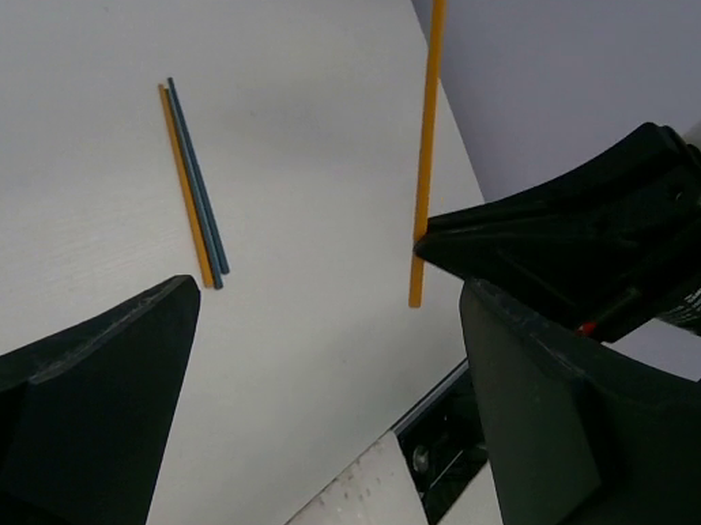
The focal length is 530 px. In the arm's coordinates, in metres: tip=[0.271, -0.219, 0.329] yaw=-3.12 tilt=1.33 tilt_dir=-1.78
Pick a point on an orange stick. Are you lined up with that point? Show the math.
Orange stick: pixel (165, 95)
Going straight down, the gripper lands at: (30, 364)
Gap right in the image ≈ 0.061 m
Gap up in the image ≈ 0.239 m
Image right, in the arm's axes = (cos(yaw), sin(yaw)) = (cos(-3.12), sin(-3.12)) = (-1.000, -0.022)
Image up, in the arm's axes = (-sin(yaw), cos(yaw)) = (0.022, -1.000)
Move = gap right × image right + gap up × image up = 0.061 × (-1.000, -0.022) + 0.239 × (0.022, -1.000) = (-0.056, -0.240) m
Goal = tip + move = (0.271, -0.219) + (-0.056, -0.240) = (0.215, -0.459) m
Length of the move = √((-0.056)² + (-0.240)²) = 0.246 m
Lined up (within 0.02 m)? 0.246 ≥ 0.02, so no
